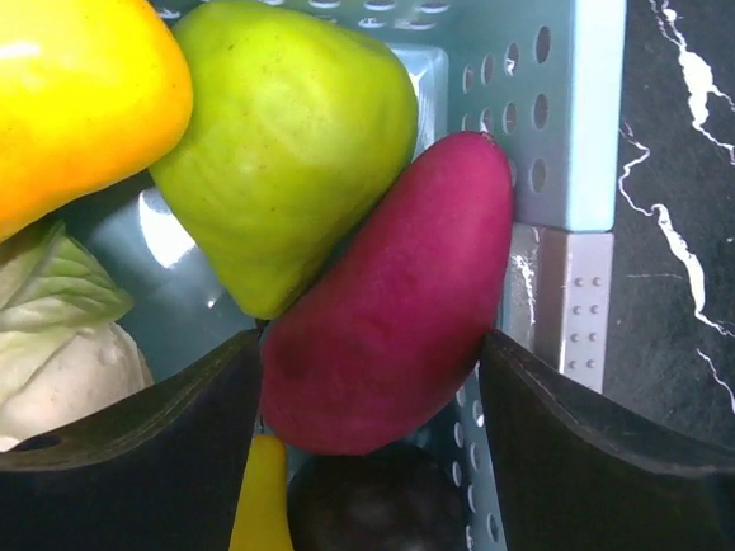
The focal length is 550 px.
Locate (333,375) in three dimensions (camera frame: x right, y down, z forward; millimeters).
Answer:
(-9, 27, 149)

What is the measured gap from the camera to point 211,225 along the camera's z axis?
0.473 ft

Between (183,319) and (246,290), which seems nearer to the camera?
(246,290)

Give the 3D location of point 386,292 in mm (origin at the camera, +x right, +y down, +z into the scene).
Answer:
(5, 4, 141)

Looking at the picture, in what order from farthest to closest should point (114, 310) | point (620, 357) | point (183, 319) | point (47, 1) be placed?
1. point (620, 357)
2. point (183, 319)
3. point (114, 310)
4. point (47, 1)

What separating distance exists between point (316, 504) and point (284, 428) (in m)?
0.028

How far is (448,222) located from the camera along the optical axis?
13.5cm

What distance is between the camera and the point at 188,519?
9.3cm

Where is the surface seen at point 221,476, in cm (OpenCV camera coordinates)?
(-2.9, 4.1, 11.2)

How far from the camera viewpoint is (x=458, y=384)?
0.154 m

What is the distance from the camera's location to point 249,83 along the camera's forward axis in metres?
0.127

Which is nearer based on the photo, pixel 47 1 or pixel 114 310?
pixel 47 1

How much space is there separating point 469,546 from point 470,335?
8.0cm

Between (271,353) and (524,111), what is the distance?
96 millimetres

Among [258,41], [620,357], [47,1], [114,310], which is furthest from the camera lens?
[620,357]

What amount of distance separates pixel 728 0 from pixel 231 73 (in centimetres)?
18.6

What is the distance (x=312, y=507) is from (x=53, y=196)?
11.3 cm

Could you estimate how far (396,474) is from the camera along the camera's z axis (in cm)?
17.4

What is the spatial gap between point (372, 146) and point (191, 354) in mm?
103

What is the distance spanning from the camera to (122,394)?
153mm

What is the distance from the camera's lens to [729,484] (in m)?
0.044

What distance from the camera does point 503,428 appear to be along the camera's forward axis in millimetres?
121

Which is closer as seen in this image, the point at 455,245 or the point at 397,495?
the point at 455,245
